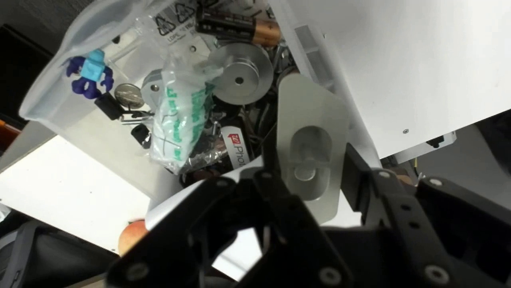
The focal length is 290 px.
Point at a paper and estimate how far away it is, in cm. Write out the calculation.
Position in the image: (238, 148)
Opposite edges: (226, 148), (245, 142)
Apparent size = √((245 - 226)² + (148 - 142)²) = 20 px
Physical size ≈ 1.6 cm
Distance from the camera = focal length · physical size / apparent size = 290 · 1.6 / 20 = 23.2 cm
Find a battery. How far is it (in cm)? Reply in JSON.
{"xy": [239, 27], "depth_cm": 16.6}
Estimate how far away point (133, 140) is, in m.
0.226
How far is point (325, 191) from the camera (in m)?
0.160
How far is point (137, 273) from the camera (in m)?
0.076
